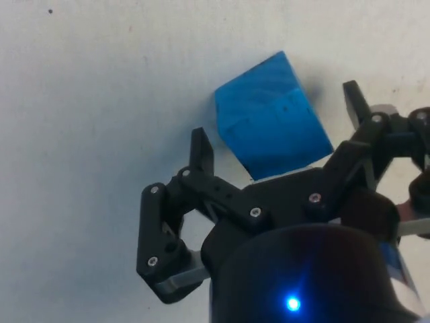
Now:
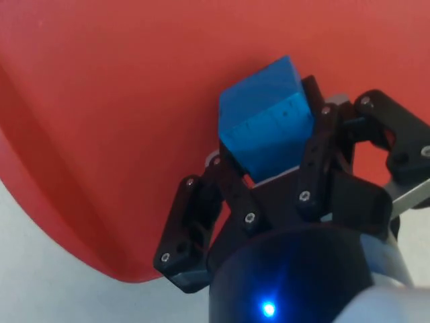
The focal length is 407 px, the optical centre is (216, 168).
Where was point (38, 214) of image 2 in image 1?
out of view
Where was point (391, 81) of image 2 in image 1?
out of view
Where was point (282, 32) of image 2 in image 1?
out of view
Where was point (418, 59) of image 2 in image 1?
out of view
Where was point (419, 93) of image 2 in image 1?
out of view
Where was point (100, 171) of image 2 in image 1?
out of view
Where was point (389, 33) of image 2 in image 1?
out of view
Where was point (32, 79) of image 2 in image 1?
out of view
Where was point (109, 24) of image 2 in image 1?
out of view
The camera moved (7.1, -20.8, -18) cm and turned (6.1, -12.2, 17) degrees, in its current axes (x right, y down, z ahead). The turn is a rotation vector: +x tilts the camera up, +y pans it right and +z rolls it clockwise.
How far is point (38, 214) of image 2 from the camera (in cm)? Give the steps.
Match in image 1: out of view, so can't triangulate
Estimated depth ≈ 31.7 cm
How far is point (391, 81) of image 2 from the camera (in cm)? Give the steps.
Match in image 1: out of view, so can't triangulate
Estimated depth ≈ 29.8 cm
